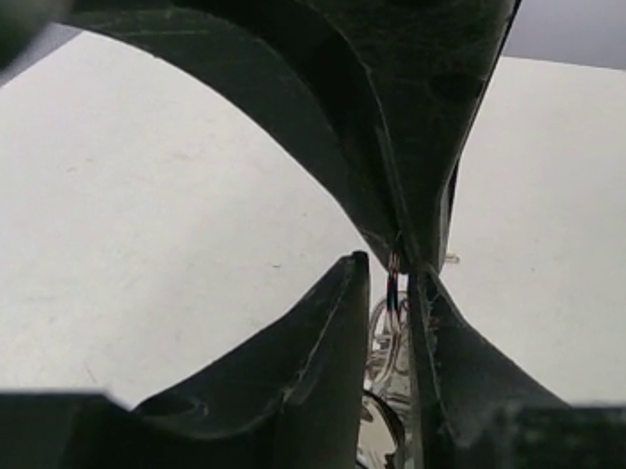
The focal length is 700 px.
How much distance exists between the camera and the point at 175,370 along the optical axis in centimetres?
43.4

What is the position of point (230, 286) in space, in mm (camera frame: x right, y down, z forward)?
(-53, 34, 481)

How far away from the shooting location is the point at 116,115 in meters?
0.664

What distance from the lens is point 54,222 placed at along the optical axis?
558 mm

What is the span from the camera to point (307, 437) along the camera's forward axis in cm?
8.0

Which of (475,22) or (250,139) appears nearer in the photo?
(475,22)

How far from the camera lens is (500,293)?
44.0 cm

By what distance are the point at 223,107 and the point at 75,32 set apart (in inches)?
10.29

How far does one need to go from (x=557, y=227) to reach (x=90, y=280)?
325 mm

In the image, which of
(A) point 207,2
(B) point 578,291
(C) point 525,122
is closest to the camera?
(A) point 207,2

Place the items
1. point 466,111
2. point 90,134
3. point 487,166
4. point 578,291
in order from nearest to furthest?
point 466,111
point 578,291
point 487,166
point 90,134

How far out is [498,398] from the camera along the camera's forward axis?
77 mm

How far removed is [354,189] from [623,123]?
0.498 meters

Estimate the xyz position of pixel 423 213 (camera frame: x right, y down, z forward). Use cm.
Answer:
(2.2, -0.4, 13.8)

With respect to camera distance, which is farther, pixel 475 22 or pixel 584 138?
pixel 584 138

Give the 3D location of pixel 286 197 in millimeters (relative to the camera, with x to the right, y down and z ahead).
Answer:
(-19, -29, 544)

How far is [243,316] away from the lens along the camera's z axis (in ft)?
1.503

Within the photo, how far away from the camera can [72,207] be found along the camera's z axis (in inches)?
22.38

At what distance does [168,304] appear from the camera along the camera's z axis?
1.562 feet

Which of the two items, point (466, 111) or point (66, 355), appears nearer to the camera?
point (466, 111)

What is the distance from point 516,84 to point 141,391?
1.363ft

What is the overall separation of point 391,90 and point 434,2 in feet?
0.093

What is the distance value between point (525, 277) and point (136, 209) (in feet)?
0.972
